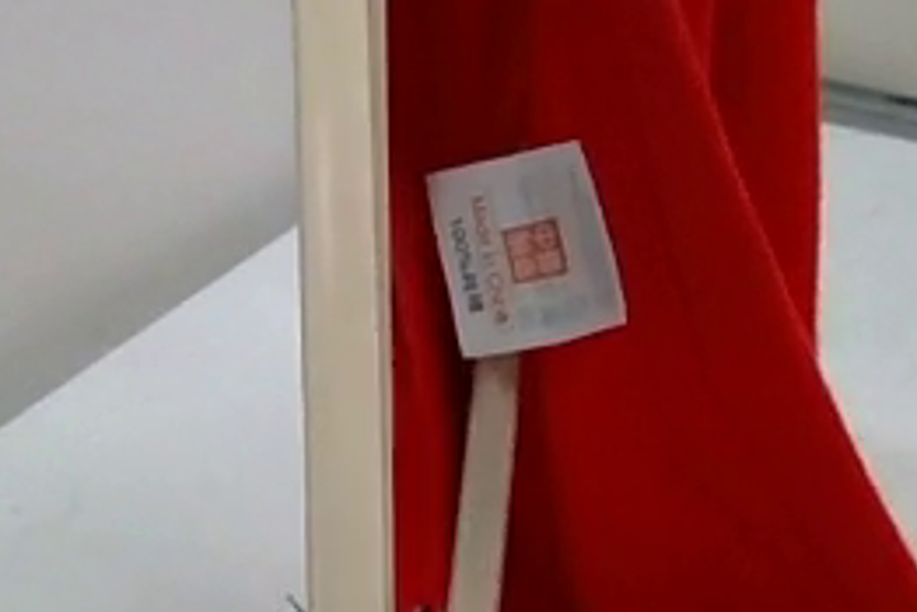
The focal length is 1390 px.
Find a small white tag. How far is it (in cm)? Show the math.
Position in the image: (530, 267)
Endpoints: (505, 160), (547, 344)
Apparent size = sqrt((547 - 505)^2 + (344 - 160)^2) = 189 px
Physical size ≈ 2.5 cm
Distance = focal length * physical size / apparent size = 1390 * 2.5 / 189 = 18.4 cm
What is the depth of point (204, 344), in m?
0.741
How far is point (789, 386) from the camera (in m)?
0.183
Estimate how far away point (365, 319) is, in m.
0.132
